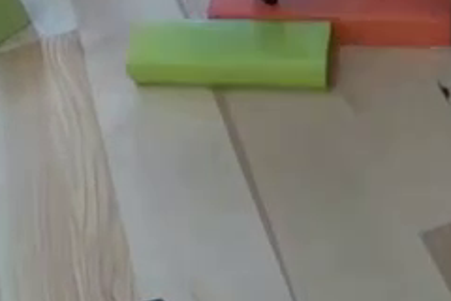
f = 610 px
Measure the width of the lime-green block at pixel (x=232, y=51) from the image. 2.5 cm
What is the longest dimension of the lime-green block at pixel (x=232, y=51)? 7.5 cm
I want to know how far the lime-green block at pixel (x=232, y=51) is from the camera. 22.1 cm
